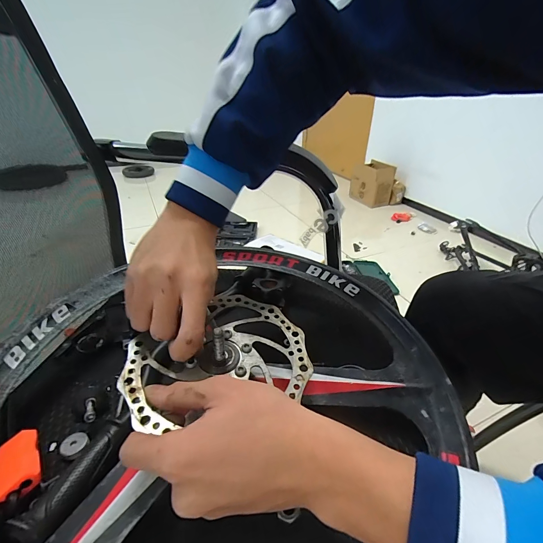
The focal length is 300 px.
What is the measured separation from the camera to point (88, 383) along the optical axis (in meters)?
0.327

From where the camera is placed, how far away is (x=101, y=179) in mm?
476

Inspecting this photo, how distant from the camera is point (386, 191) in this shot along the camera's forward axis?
1996mm

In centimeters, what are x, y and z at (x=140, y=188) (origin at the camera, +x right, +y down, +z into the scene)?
(-91.8, -58.2, 211.2)

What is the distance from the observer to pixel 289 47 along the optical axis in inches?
10.62

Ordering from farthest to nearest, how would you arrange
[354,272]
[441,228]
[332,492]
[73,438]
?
[441,228], [354,272], [73,438], [332,492]

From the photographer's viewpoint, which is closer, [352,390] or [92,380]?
[352,390]

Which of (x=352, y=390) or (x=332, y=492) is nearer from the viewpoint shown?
(x=332, y=492)

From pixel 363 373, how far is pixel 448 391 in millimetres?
74

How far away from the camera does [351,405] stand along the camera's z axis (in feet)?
0.871

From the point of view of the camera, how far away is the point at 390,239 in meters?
1.629

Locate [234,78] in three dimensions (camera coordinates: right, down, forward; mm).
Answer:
(-33, -173, 270)

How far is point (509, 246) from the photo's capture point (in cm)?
148.3

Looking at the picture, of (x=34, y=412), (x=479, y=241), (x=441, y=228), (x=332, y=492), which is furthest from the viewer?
(x=441, y=228)

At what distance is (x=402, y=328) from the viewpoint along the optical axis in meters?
0.328

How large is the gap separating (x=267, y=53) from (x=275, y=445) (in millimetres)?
306

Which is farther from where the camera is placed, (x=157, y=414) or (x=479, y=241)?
(x=479, y=241)

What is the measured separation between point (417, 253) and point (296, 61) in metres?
1.420

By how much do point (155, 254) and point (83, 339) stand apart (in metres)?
0.209

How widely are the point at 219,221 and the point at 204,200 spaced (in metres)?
0.026

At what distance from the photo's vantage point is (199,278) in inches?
9.33

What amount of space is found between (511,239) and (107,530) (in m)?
1.812

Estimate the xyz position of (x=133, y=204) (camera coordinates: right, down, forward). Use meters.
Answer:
(-0.952, -0.460, 2.071)
